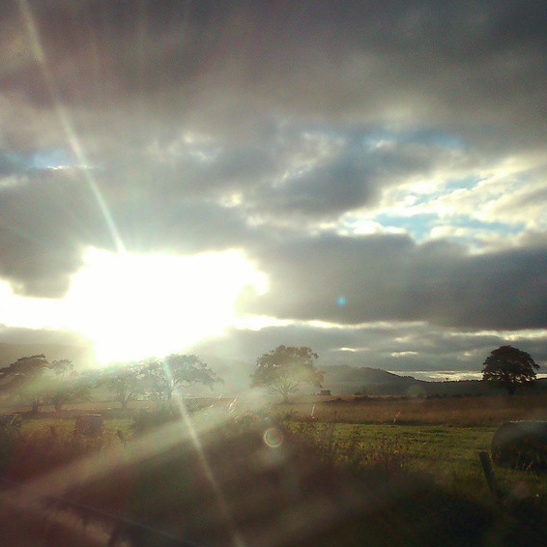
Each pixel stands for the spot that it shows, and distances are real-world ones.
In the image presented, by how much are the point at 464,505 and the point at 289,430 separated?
22.9ft

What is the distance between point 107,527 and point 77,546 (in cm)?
168

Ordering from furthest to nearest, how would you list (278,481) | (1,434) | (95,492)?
(1,434)
(95,492)
(278,481)

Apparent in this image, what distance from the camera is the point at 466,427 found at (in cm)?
3397

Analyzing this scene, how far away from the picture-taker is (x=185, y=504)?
1343cm

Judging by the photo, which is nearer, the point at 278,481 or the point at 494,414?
the point at 278,481

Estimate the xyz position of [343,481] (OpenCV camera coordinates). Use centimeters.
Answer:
(157, 468, 1206)

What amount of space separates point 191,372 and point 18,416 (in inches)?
915

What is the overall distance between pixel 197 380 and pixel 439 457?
4287 centimetres

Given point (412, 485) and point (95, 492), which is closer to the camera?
point (412, 485)

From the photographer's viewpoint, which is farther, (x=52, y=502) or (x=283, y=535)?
(x=52, y=502)

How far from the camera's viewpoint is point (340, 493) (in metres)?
11.6

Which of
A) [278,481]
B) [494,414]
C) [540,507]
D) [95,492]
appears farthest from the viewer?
[494,414]

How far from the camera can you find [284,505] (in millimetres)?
11806

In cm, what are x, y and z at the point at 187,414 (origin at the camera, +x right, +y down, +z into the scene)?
(-357, 590, 2262)

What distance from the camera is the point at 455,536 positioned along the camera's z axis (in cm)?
931

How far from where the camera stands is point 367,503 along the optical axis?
1095cm

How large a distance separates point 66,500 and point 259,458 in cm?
562

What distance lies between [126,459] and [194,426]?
255 centimetres

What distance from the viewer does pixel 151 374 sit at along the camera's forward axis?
50.0m

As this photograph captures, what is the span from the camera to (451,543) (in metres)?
9.08

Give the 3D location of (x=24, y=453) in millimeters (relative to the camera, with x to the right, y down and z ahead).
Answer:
(-11209, 8147, 24568)

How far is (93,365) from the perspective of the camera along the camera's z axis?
238 feet
